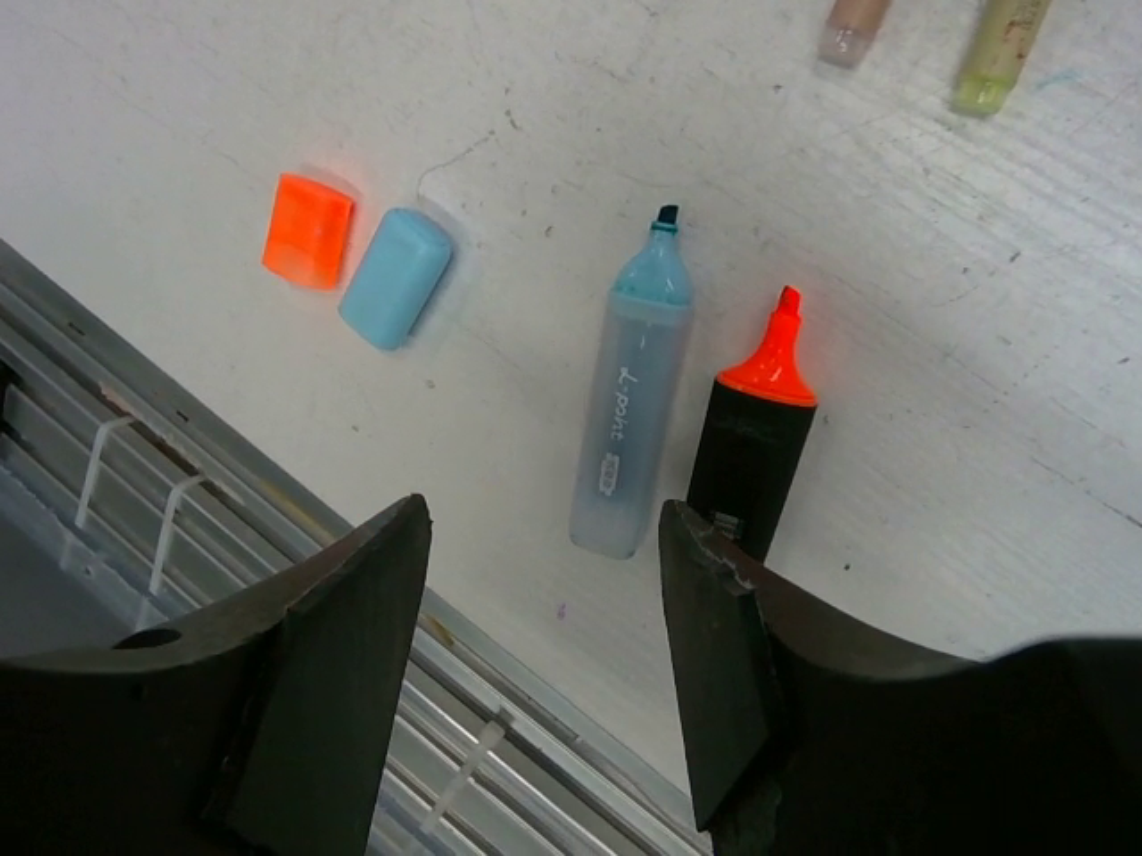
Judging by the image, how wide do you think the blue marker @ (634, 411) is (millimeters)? 23 mm
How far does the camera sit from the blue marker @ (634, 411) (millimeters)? 196 mm
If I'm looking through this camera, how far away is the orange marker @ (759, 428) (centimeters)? 18.3 cm
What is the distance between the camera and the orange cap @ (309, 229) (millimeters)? 225 mm
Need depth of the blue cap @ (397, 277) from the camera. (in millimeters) 209 mm
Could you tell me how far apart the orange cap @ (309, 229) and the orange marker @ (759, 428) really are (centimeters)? 15.4 cm
